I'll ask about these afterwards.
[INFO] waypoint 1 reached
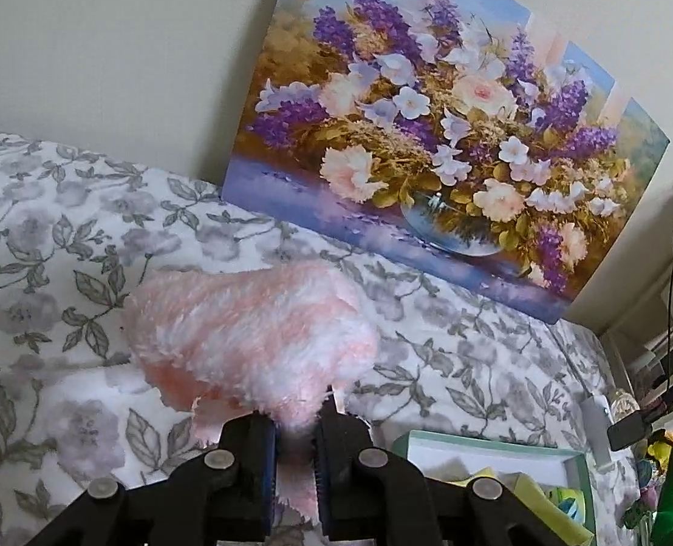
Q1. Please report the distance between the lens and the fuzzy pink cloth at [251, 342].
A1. About 99 mm from the camera.

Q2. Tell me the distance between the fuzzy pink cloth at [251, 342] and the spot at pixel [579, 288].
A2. The distance is about 625 mm.

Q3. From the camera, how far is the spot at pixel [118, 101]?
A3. I'd say 432 mm.

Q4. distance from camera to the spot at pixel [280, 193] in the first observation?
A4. The spot at pixel [280, 193] in the first observation sits about 472 mm away.

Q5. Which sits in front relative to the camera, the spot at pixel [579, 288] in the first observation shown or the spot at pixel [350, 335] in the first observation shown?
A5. Pretty sure it's the spot at pixel [350, 335] in the first observation shown.

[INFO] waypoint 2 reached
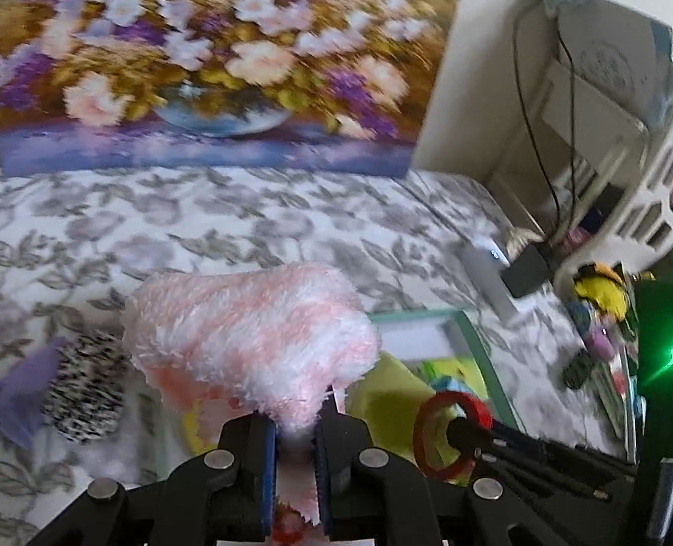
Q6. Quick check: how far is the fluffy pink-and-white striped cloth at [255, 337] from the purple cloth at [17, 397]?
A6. I get 227 mm.

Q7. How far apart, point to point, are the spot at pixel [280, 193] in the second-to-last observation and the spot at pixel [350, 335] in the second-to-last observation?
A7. Estimated: 390 mm.

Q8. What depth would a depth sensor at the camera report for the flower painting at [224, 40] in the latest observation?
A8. Estimated at 351 mm.

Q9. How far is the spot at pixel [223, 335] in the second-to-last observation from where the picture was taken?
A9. 101 mm, roughly.

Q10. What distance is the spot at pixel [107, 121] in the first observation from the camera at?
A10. Estimated at 445 mm.

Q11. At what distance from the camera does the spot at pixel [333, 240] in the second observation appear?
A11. The depth is 418 mm.

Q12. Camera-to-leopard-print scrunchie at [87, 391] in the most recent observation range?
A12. Approximately 203 mm.

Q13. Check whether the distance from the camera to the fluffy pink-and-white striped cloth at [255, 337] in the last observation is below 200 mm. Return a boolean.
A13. True

